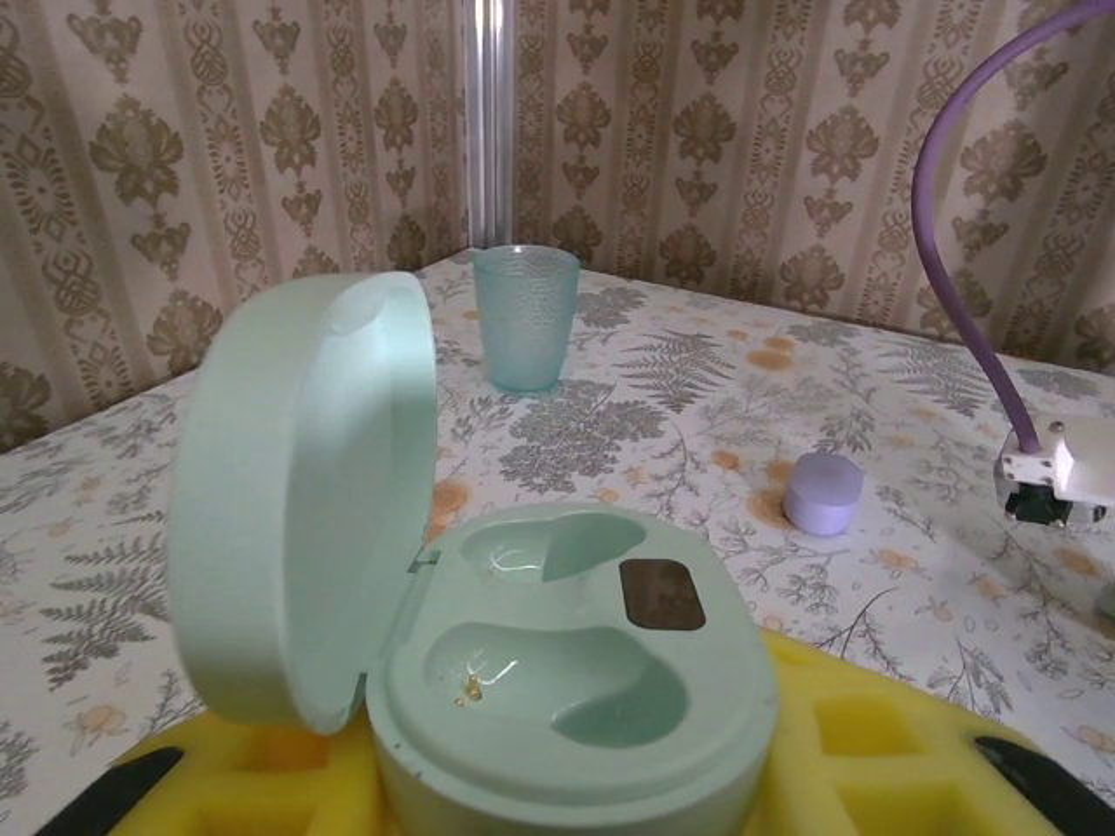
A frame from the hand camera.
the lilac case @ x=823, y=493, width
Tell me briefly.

About 3.7cm, judging by the image.

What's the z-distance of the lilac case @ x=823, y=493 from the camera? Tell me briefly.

It's about 38.4cm away.

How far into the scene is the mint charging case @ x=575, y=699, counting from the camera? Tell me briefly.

6.8cm from the camera.

